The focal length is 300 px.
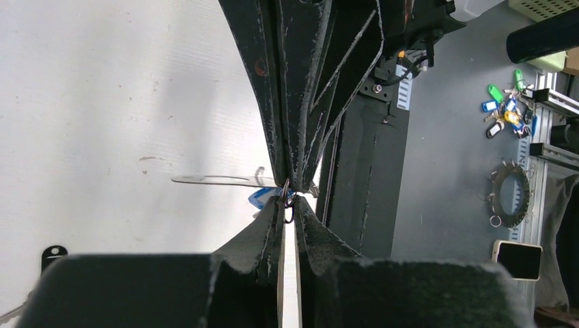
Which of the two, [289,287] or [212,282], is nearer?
[212,282]

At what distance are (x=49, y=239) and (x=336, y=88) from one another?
0.342m

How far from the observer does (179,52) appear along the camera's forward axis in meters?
0.360

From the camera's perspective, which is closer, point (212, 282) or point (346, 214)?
point (212, 282)

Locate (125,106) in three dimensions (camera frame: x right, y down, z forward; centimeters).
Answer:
(-19.1, -6.9, 33.6)

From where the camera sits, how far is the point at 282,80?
108 mm

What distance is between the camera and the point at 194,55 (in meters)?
0.367

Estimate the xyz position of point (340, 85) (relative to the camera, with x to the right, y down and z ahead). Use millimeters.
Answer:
(22, -38, 140)

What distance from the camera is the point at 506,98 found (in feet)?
2.069

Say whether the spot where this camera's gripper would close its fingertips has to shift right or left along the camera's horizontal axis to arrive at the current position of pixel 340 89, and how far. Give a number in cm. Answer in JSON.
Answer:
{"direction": "right", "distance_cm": 2.4}

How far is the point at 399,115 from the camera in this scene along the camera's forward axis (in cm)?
50.3

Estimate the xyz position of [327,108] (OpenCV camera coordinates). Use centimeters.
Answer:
(1.6, -2.7, 13.7)

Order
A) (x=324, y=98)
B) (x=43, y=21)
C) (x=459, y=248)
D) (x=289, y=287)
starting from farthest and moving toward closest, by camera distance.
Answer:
(x=459, y=248) → (x=289, y=287) → (x=43, y=21) → (x=324, y=98)

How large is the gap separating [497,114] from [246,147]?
0.547m

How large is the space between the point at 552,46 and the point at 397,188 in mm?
441

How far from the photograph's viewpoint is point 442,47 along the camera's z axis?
0.553m

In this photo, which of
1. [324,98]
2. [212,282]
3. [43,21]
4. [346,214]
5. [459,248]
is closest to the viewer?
[212,282]

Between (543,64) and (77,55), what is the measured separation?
880mm

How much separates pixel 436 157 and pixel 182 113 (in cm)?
44.3

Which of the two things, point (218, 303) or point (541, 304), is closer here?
point (218, 303)

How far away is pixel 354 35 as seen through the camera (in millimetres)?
119

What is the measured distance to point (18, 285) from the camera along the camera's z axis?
29.7 cm

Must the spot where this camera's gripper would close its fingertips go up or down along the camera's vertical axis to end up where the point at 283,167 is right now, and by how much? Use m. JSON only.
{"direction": "up", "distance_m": 0.018}

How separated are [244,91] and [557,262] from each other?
977mm

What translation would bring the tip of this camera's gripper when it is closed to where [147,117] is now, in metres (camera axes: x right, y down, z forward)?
(-0.169, -0.076, 0.197)

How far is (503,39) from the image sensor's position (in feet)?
2.070

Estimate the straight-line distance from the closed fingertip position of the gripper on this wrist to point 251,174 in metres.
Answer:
0.254
